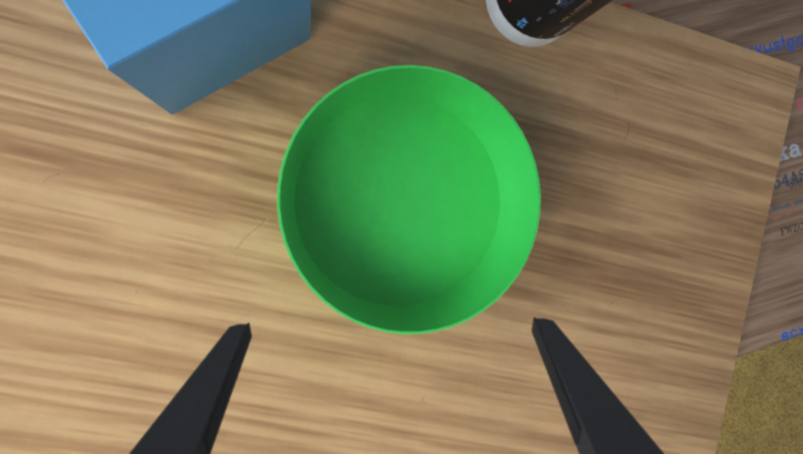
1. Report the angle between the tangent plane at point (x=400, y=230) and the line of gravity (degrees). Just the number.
90
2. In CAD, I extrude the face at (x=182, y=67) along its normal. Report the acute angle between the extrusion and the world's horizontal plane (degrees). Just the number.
0
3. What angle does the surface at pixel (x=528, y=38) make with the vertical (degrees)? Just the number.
1
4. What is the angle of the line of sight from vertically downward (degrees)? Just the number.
11
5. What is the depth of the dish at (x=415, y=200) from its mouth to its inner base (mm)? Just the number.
40
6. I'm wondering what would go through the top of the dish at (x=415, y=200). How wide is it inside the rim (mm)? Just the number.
135
